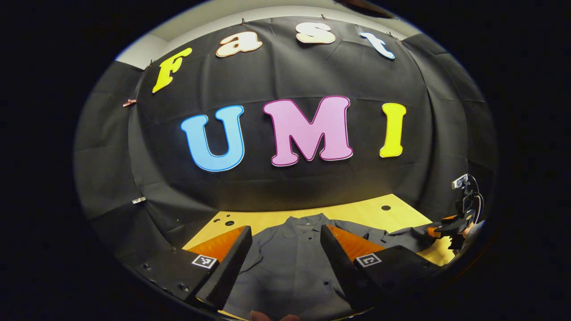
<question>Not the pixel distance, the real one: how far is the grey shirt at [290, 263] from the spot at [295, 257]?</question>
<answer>It's about 1.4 inches.</answer>
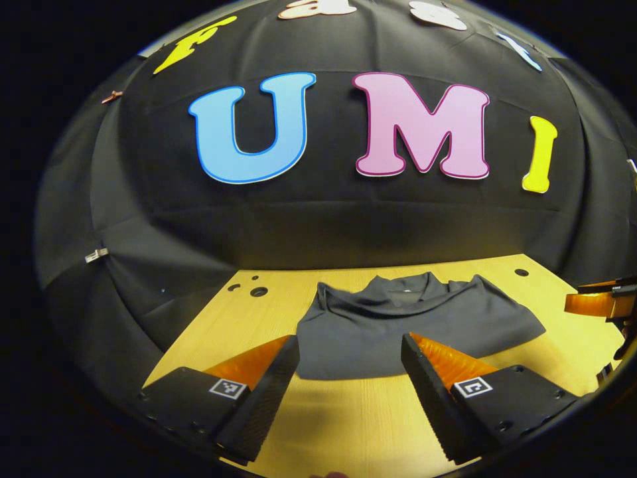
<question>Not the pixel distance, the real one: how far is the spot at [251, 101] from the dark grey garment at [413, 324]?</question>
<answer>It's about 27.1 inches.</answer>
